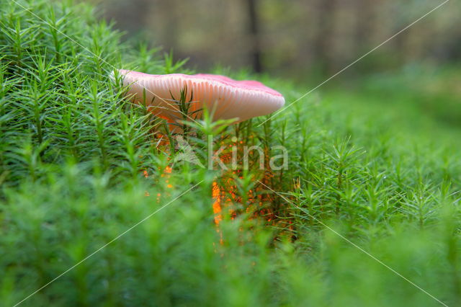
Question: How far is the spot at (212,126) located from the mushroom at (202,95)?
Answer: 3.6 centimetres

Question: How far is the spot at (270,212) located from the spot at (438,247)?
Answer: 6.9 centimetres

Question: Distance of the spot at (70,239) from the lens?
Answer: 14.8 centimetres

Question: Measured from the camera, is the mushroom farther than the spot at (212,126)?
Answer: Yes

